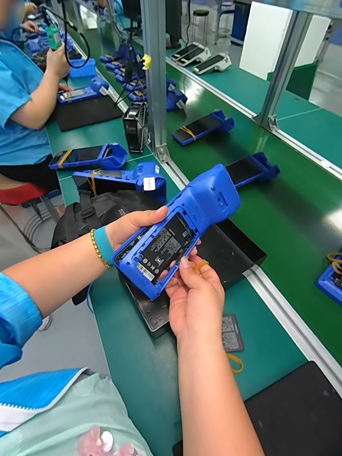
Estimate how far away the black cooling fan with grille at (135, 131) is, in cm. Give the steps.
Endpoints: (134, 103), (137, 153)
Physical size ≈ 16.0 cm
Size in pixels = √((137 - 134)² + (153 - 103)²) = 50 px
Focal length ≈ 220 px
Depth = focal length × physical size / size in pixels = 220 × 16.0 / 50 = 70.4 cm
